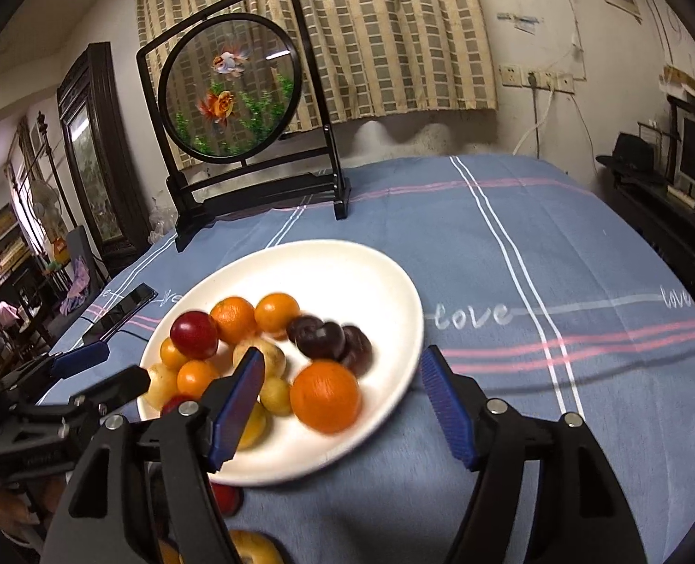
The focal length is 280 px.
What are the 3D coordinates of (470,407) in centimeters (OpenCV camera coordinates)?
(3.7, 3.8, 7.5)

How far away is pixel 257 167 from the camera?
47.0cm

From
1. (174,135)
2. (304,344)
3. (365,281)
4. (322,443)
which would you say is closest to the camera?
(322,443)

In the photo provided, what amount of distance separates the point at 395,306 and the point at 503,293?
0.099 m

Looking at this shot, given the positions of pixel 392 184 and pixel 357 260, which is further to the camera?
pixel 392 184

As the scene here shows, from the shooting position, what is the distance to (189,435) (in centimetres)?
6.0

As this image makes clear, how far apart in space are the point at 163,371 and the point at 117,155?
1598 millimetres

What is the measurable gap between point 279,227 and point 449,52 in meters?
0.810

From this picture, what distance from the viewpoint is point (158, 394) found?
6.69 inches

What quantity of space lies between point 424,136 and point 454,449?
1.096 meters

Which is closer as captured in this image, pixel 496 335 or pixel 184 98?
pixel 496 335

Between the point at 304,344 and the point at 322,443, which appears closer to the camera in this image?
the point at 322,443

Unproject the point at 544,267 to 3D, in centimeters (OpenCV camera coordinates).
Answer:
(19.4, -1.4, 23.0)

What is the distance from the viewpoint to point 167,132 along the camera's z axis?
42.5 cm

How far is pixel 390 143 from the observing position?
3.264 feet

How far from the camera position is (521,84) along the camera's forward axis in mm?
720

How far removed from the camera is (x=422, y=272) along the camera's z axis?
10.88 inches

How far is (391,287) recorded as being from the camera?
23.6 cm

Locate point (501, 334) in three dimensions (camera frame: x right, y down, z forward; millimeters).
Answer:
(117, 40, 191)

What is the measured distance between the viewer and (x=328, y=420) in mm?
146

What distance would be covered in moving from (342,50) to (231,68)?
0.653 meters

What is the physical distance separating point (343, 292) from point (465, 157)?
17.41 inches

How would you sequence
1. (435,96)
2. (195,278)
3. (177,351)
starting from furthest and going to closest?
1. (435,96)
2. (195,278)
3. (177,351)
